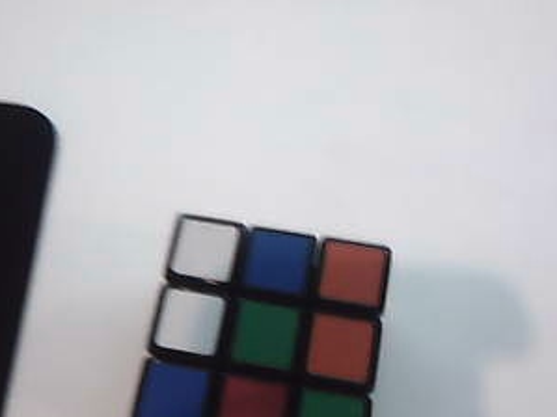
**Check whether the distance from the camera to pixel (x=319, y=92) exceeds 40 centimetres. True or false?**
False.

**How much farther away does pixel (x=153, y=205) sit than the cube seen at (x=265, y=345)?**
From the viewpoint, pixel (x=153, y=205) is farther than the cube seen at (x=265, y=345) by approximately 7.4 centimetres.

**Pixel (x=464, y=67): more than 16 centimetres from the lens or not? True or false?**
True.

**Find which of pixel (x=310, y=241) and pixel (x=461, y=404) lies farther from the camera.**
Between pixel (x=461, y=404) and pixel (x=310, y=241), the one that lies farther from the camera is pixel (x=461, y=404).

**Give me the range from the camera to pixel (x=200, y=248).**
Looking through the camera, pixel (x=200, y=248) is about 21.7 centimetres away.

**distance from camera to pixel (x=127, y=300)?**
The camera is separated from pixel (x=127, y=300) by 27.1 centimetres.

